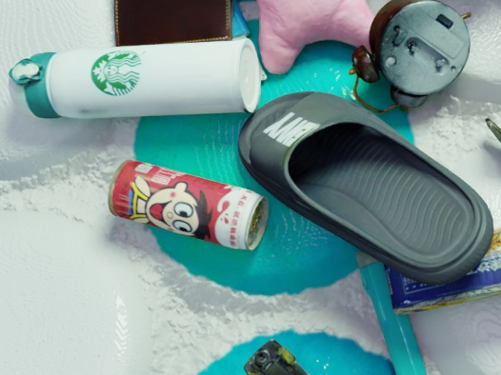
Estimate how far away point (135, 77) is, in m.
0.762
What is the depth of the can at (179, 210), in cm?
77.3
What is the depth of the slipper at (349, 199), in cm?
71.3
